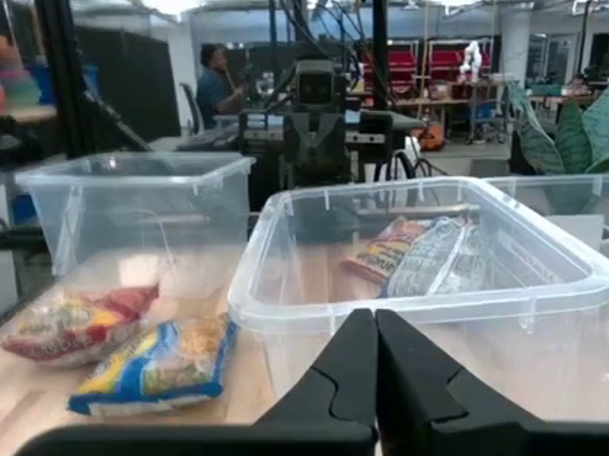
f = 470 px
> Before grasping the blue-and-yellow noodle packet, what lateral and vertical alignment move is needed? Answer in a sentence.
Aiming the tool tip at the blue-and-yellow noodle packet without moving forward requires 0.137 m to the left and 0.160 m down.
> How far to go forward till I'm level with the blue-and-yellow noodle packet? Answer in a sentence.
Along the gripper's pointing direction, the blue-and-yellow noodle packet lies ahead of the fingertips by 0.203 m.
